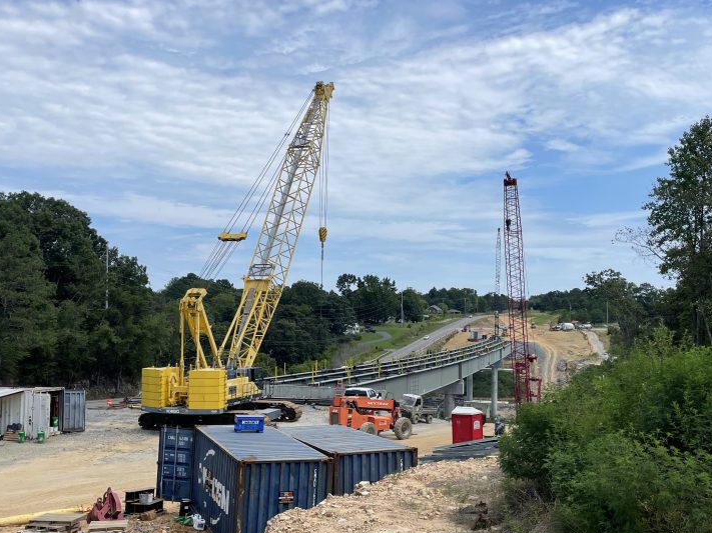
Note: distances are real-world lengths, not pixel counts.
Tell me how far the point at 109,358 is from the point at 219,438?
47.7 metres

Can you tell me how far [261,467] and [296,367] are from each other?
6569 cm

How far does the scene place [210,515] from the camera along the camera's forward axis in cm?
1614

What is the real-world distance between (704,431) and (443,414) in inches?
1817

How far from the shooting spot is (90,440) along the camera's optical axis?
109 ft

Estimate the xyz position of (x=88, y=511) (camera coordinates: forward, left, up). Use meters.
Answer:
(18.42, 7.26, -6.68)

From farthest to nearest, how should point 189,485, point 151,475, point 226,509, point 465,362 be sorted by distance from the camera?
1. point 465,362
2. point 151,475
3. point 189,485
4. point 226,509

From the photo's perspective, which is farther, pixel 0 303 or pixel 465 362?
pixel 465 362

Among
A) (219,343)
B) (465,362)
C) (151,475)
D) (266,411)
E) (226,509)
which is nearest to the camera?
(226,509)

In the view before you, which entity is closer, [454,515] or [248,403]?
[454,515]

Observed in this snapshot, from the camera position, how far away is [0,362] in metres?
49.1

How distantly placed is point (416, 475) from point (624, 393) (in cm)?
657

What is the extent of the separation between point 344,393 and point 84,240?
39154 mm

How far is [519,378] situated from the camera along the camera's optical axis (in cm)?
5817

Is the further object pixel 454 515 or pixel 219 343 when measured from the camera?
pixel 219 343

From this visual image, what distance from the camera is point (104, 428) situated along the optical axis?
37.6m

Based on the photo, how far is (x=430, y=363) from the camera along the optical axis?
186 ft

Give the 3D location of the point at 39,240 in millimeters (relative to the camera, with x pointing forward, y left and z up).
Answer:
(65704, 29888, 2374)

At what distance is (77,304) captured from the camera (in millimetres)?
59740

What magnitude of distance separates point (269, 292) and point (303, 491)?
33186 millimetres

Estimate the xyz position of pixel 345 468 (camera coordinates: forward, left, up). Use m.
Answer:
(15.57, 0.23, -4.69)

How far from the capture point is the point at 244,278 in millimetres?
46960

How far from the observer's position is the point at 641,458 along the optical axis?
861 cm
